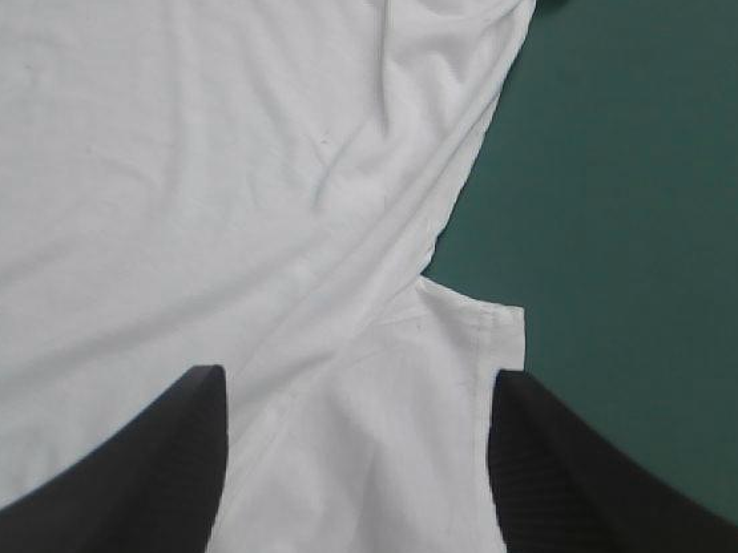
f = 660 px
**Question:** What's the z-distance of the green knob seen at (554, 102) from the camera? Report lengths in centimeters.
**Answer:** not in this picture

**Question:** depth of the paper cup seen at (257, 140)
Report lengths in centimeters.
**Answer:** not in the image

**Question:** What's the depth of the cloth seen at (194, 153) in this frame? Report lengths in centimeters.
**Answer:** 39.7 cm

